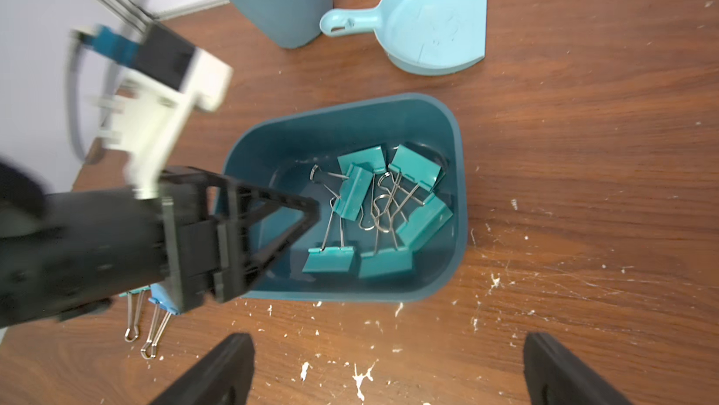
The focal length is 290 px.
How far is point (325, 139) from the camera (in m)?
0.326
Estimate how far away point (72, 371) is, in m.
0.381
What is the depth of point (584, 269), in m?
0.237
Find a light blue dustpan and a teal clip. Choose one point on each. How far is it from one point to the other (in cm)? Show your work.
Light blue dustpan: at (428, 22), depth ~ 37.3 cm
Teal clip: at (369, 159), depth ~ 31.6 cm
Offset in the image plane ~ 18.1 cm
Depth offset = 37.3 - 31.6 = 5.7 cm
Straight-line distance = sqrt(offset in the image plane**2 + depth offset**2) = sqrt(18.1**2 + 5.7**2) = 19.0 cm
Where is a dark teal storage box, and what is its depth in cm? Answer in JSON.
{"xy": [273, 155], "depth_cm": 34.8}
